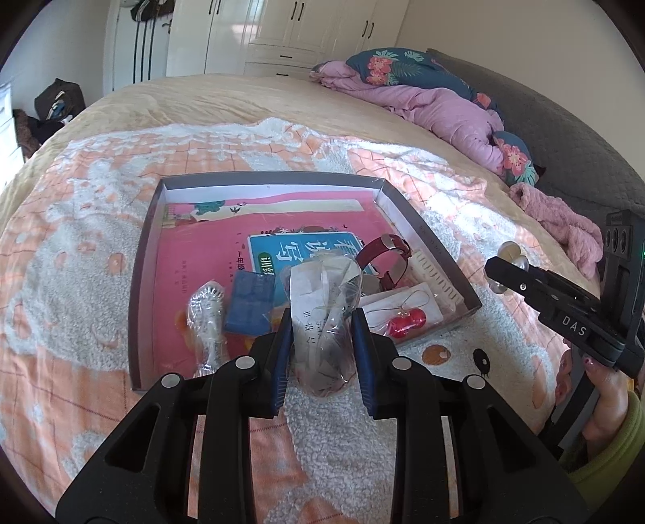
Input: Along the viewing direction, how far away is the blue packet located at [250, 306]?
a. 15.3 cm
b. 71.5 cm
c. 33.0 cm
d. 7.1 cm
Output: a
Input: How much distance separates the camera from the pink quilt located at [444, 109]?
a. 27.5 cm
b. 89.8 cm
c. 60.5 cm
d. 40.8 cm
Output: b
Input: From the camera's point of view, which is nearer: the shallow cardboard box located at [274, 177] or the white card located at [407, 323]?
a. the shallow cardboard box
b. the white card
Output: b
Input: Can you tell me which is farther away, pixel [272, 302] or pixel [257, 239]?
a. pixel [272, 302]
b. pixel [257, 239]
Output: b
